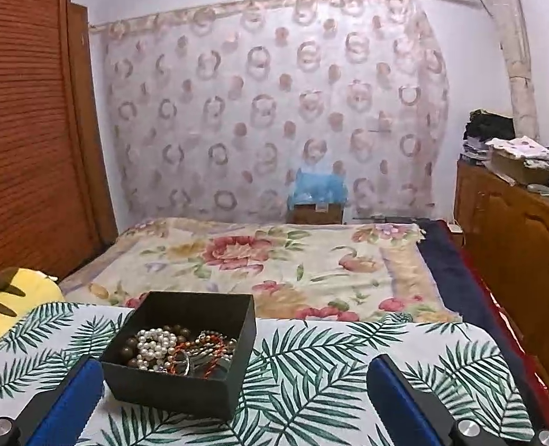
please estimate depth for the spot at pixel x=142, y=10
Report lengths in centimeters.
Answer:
185
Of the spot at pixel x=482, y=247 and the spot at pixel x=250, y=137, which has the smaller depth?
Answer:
spot at pixel x=482, y=247
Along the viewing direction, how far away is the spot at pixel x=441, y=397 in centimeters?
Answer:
25
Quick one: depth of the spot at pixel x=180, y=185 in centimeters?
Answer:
223
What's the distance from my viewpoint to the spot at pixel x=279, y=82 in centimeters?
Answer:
197
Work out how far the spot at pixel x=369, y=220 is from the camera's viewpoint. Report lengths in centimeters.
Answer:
216
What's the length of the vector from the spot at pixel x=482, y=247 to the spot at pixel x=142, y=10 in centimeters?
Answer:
270
